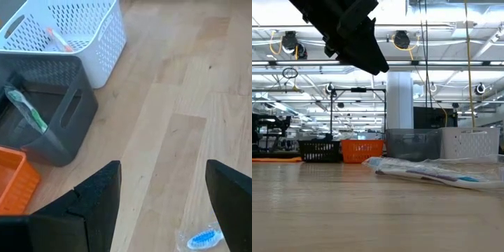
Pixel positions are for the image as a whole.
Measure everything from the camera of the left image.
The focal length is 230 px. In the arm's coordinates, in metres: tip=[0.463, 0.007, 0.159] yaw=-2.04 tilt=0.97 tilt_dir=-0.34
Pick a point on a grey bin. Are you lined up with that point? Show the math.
Grey bin: at (66, 133)
Spot straight below the gripper: (179, 231)
Error right in the picture ≈ -0.129 m
Error up in the picture ≈ 0.110 m
Picture right, in the arm's axes = (cos(yaw), sin(yaw)) = (cos(-2.04), sin(-2.04)) = (-0.452, -0.892)
Picture up, in the arm's axes = (-sin(yaw), cos(yaw)) = (0.892, -0.452)
Move = error right × picture right + error up × picture up = -0.129 × (-0.452, -0.892) + 0.110 × (0.892, -0.452) = (0.156, 0.065) m
Goal = tip + move = (0.463, 0.007) + (0.156, 0.065) = (0.619, 0.072) m
Distance to move = √(0.156² + 0.065²) = 0.169 m
Lined up (within 0.02 m)? 0.169 ≥ 0.02, so no
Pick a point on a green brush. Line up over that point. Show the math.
Green brush: at (34, 113)
Spot straight below the gripper: (179, 231)
Error right in the picture ≈ -0.212 m
Error up in the picture ≈ 0.177 m
Picture right, in the arm's axes = (cos(yaw), sin(yaw)) = (cos(-2.04), sin(-2.04)) = (-0.452, -0.892)
Picture up, in the arm's axes = (-sin(yaw), cos(yaw)) = (0.892, -0.452)
Move = error right × picture right + error up × picture up = -0.212 × (-0.452, -0.892) + 0.177 × (0.892, -0.452) = (0.254, 0.109) m
Goal = tip + move = (0.463, 0.007) + (0.254, 0.109) = (0.717, 0.116) m
Distance to move = √(0.254² + 0.109²) = 0.276 m
Already lined up (within 0.02 m)? 0.276 ≥ 0.02, so no
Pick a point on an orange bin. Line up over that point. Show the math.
Orange bin: at (21, 178)
Spot straight below the gripper: (179, 231)
Error right in the picture ≈ -0.179 m
Error up in the picture ≈ 0.057 m
Picture right, in the arm's axes = (cos(yaw), sin(yaw)) = (cos(-2.04), sin(-2.04)) = (-0.452, -0.892)
Picture up, in the arm's axes = (-sin(yaw), cos(yaw)) = (0.892, -0.452)
Move = error right × picture right + error up × picture up = -0.179 × (-0.452, -0.892) + 0.057 × (0.892, -0.452) = (0.132, 0.134) m
Goal = tip + move = (0.463, 0.007) + (0.132, 0.134) = (0.595, 0.141) m
Distance to move = √(0.132² + 0.134²) = 0.188 m
Already lined up (within 0.02 m)? 0.188 ≥ 0.02, so no
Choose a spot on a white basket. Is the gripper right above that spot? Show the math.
White basket: at (105, 31)
Spot straight below the gripper: (179, 231)
Error right in the picture ≈ -0.081 m
Error up in the picture ≈ 0.263 m
Picture right, in the arm's axes = (cos(yaw), sin(yaw)) = (cos(-2.04), sin(-2.04)) = (-0.452, -0.892)
Picture up, in the arm's axes = (-sin(yaw), cos(yaw)) = (0.892, -0.452)
Move = error right × picture right + error up × picture up = -0.081 × (-0.452, -0.892) + 0.263 × (0.892, -0.452) = (0.271, -0.047) m
Goal = tip + move = (0.463, 0.007) + (0.271, -0.047) = (0.734, -0.040) m
Distance to move = √(0.271² + (-0.047)²) = 0.275 m
Lined up (within 0.02 m)? 0.275 ≥ 0.02, so no
